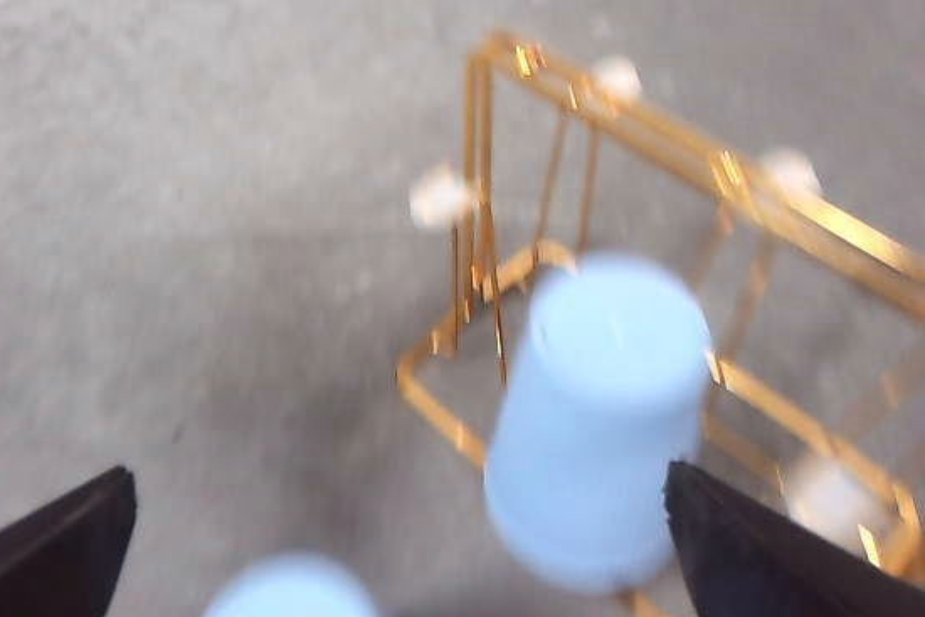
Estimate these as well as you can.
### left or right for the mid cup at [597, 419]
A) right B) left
A)

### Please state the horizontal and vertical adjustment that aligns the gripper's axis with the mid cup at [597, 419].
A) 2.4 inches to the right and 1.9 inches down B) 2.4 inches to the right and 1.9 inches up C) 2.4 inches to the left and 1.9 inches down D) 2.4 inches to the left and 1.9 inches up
A)

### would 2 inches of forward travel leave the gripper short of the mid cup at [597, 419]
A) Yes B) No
A)

